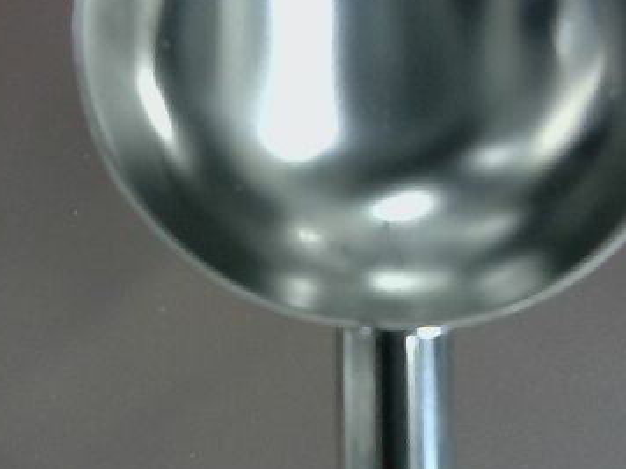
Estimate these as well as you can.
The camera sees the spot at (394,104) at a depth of 5.0 in.
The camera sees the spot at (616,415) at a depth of 11.4 in.
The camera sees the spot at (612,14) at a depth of 5.2 in.
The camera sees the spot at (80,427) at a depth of 12.0 in.
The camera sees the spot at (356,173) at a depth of 5.0 in.
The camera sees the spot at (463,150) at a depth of 5.0 in.
